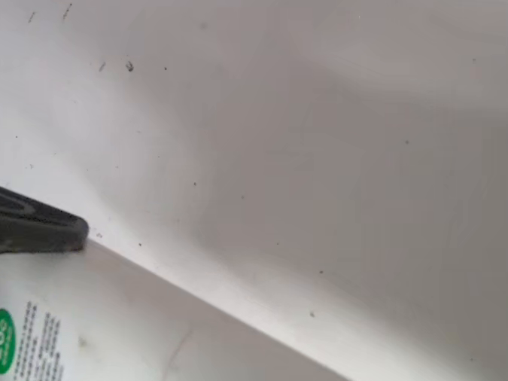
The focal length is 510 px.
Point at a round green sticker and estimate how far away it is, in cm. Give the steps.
Pixel: (1, 327)
Edge pixels: (1, 309), (1, 373)
Span in pixels = 373 - 309 = 64 px
True span: about 1.5 cm
Depth = focal length * true span / span in pixels = 510 * 1.5 / 64 = 12.0 cm
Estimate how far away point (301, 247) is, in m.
0.19
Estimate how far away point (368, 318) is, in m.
0.17
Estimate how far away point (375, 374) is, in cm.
16.8
